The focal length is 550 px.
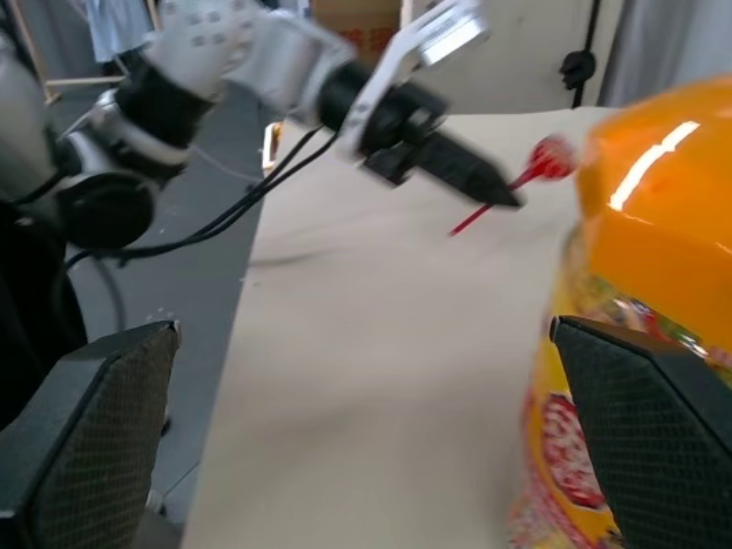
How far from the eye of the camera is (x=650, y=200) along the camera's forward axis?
0.134 m

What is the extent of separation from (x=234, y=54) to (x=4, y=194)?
0.164 metres

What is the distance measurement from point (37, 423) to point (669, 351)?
0.085 metres

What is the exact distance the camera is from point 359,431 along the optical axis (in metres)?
0.307

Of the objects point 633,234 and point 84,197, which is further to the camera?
point 84,197

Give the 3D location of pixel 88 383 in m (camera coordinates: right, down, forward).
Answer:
(-0.036, 0.014, 0.069)

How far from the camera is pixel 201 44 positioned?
324 millimetres

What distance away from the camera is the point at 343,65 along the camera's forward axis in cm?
33.9

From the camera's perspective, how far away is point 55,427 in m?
0.061

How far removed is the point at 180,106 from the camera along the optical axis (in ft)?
1.136

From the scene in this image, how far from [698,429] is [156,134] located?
0.359 m

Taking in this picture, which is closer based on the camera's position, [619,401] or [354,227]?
[619,401]

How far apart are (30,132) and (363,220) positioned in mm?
263

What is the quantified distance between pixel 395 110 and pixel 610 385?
0.272 m

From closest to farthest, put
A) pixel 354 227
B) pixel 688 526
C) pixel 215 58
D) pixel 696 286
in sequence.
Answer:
pixel 688 526, pixel 696 286, pixel 215 58, pixel 354 227

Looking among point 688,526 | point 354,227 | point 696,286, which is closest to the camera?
point 688,526

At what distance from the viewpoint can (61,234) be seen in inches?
13.76

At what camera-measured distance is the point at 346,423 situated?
1.023ft

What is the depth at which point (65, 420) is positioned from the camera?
0.204 ft

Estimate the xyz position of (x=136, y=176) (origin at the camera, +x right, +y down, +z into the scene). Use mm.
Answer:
(-156, -66, 363)

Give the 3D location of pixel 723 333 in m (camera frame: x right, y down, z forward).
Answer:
(0.079, 0.013, 0.121)

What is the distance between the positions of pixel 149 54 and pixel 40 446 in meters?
0.332

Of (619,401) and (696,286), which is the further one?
(696,286)
